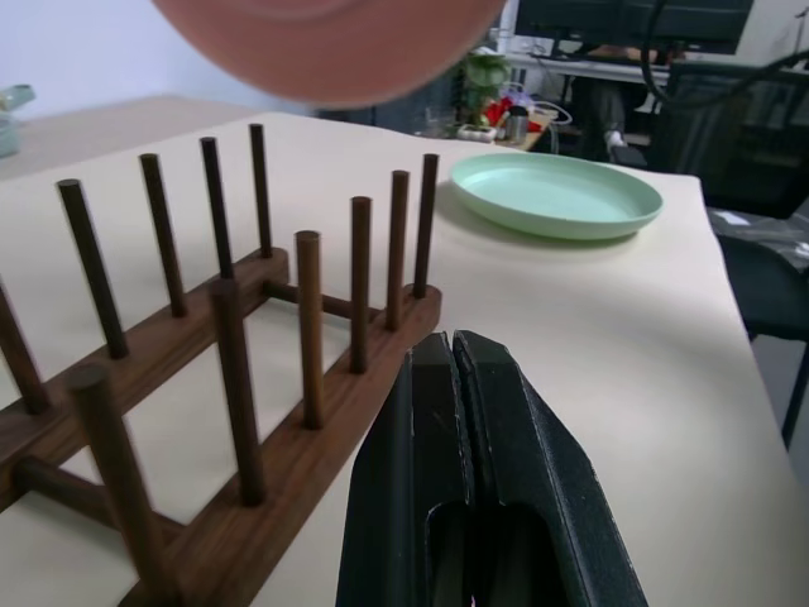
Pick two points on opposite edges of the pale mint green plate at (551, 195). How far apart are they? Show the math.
Real size ≈ 18.9 cm
Edge pixels: (451, 180), (658, 212)
Size in the image = √((658 - 451)² + (212 - 180)²) = 209 px
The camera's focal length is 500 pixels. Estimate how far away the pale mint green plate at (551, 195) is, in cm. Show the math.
Depth = focal length × real size / size in the image = 500 × 18.9 / 209 = 45.2 cm
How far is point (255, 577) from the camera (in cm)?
14.3
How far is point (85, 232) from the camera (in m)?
0.184
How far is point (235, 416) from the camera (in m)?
0.137
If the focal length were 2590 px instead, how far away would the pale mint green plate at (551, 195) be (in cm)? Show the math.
Depth = focal length × real size / size in the image = 2590 × 18.9 / 209 = 234.2 cm
